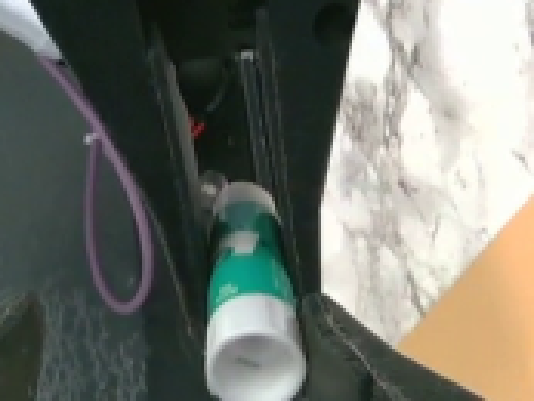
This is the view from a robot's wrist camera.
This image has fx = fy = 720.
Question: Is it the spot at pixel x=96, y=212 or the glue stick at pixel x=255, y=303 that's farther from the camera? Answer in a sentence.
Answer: I think the spot at pixel x=96, y=212.

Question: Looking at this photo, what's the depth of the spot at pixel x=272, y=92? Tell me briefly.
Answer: Somewhere near 142 millimetres.

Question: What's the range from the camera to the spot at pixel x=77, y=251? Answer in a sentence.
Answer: The depth is 588 millimetres.

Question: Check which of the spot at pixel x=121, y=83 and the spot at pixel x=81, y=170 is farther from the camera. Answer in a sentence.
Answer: The spot at pixel x=81, y=170 is further.

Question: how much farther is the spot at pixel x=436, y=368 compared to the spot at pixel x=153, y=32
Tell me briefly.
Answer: Around 283 millimetres deeper.

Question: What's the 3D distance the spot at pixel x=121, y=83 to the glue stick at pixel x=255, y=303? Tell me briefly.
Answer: Roughly 50 millimetres in a straight line.

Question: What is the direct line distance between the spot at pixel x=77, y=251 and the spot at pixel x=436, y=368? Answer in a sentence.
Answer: My estimate is 312 millimetres.

